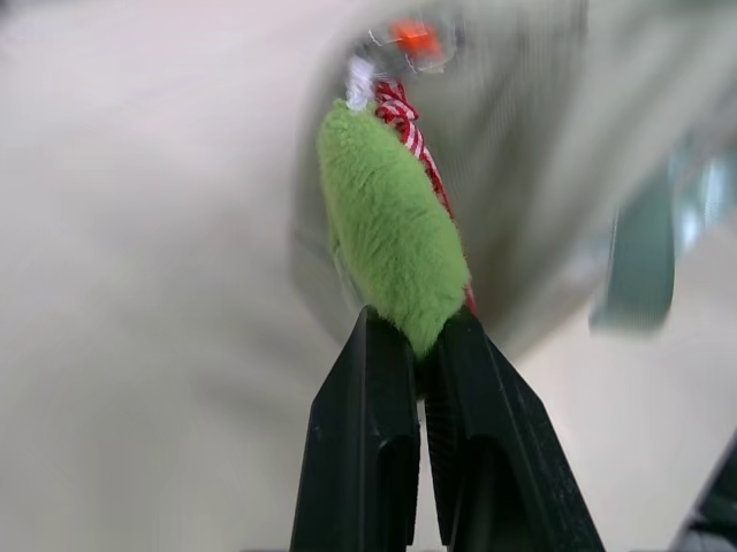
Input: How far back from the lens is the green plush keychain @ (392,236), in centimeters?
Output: 7.7
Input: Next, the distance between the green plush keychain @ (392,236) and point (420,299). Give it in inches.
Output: 0.5
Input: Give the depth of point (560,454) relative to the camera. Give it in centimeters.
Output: 6.1
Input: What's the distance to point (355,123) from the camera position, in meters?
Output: 0.092
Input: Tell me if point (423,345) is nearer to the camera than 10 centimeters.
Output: Yes
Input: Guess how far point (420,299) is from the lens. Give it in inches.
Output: 2.9
